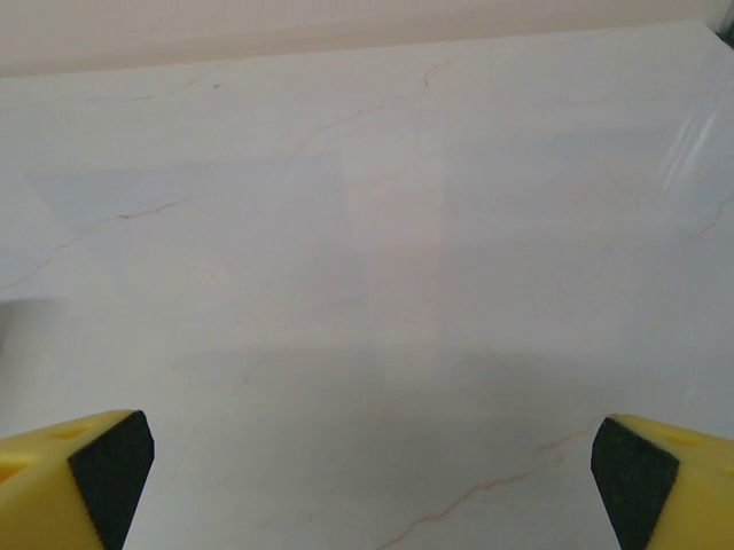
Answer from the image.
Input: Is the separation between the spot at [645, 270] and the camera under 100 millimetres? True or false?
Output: false
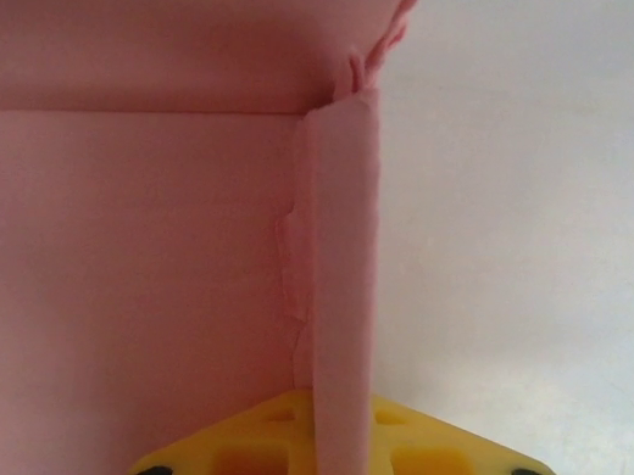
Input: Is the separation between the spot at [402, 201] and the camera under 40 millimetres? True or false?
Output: false
